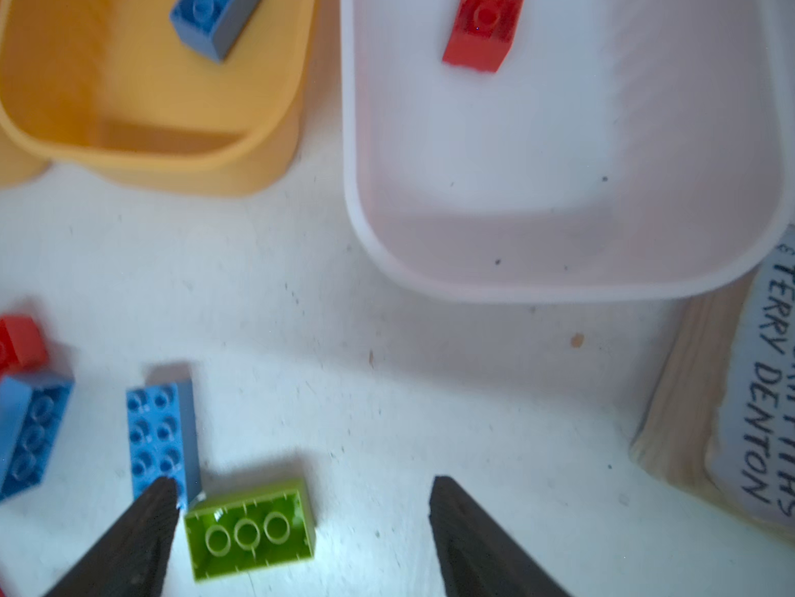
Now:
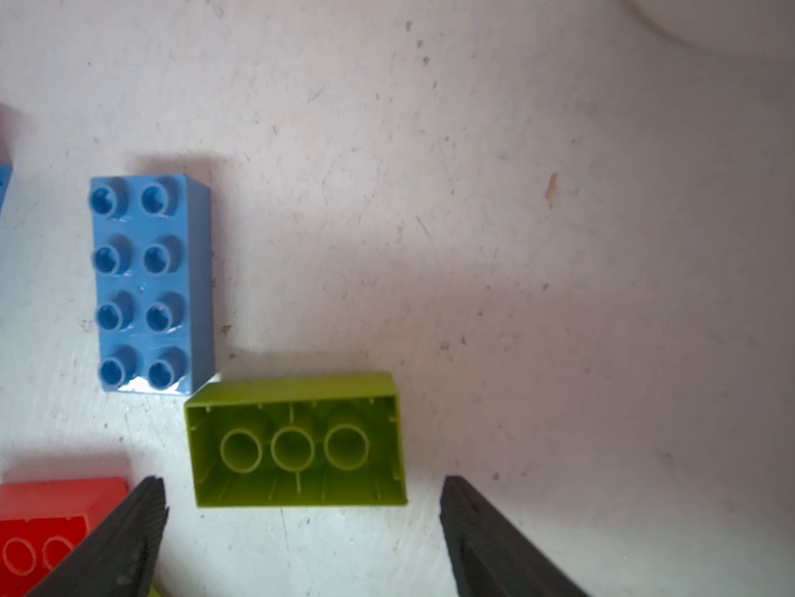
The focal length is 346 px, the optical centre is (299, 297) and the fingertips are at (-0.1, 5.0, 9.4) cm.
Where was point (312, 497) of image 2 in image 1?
[260, 563]
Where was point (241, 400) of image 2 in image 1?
[215, 507]
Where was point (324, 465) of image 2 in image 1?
[266, 542]
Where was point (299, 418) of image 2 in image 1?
[250, 514]
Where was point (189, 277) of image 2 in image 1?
[182, 438]
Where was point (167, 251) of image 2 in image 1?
[168, 426]
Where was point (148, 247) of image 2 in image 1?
[158, 425]
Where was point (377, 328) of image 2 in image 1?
[293, 449]
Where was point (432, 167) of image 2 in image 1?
[309, 354]
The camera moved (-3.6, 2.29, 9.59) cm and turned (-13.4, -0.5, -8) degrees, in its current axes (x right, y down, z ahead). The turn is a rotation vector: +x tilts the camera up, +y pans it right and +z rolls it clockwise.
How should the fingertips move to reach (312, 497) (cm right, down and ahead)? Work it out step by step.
Match in image 1: (260, 563)
Lens distortion: small
Without the rotation = (260, 563) rotated by (13.4, 0.5, 8) degrees = (241, 446)
Disparity in x = 241 − 312 = -71 px
Pixels from centre = 241 − 299 = -58 px
Depth = (focal length × move right − pixels from centre × move ahead) ÷ disparity = (346 × (-3.6) − (-58) × 9.59) ÷ (-71) = (-1245.6 − (-556.22)) ÷ (-71) = -689.38 ÷ (-71) = 9.7 cm
Right of the camera ≈ 0.4 cm
Down from the camera ≈ 5.3 cm
From the fingertips = (right, down, depth) − fingertips = (0.4, 5.3, 9.7) − (-0.1, 5.0, 9.4) = (0.5, 0.3, 0.3) cm
Is that point where the fingertips would close? yes
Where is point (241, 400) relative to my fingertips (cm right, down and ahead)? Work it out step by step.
Match in image 1: (215, 507)
Lens distortion: small
Without the rotation = (215, 507) rotated by (13.4, 0.5, 8) degrees = (206, 397)
Disparity in x = 206 − 241 = -35 px
Pixels from centre = 206 − 299 = -93 px
Depth = (focal length × move right − pixels from centre × move ahead) ÷ disparity = (346 × (-3.6) − (-93) × 9.59) ÷ (-35) = (-1245.6 − (-891.87)) ÷ (-35) = -353.73 ÷ (-35) = 10.1 cm
Right of the camera ≈ -1.7 cm
Down from the camera ≈ 2.8 cm
From the fingertips = (right, down, depth) − fingertips = (-1.7, 2.8, 10.1) − (-0.1, 5.0, 9.4) = (-1.6, -2.2, 0.7) cm
Is that point where the fingertips would close? no
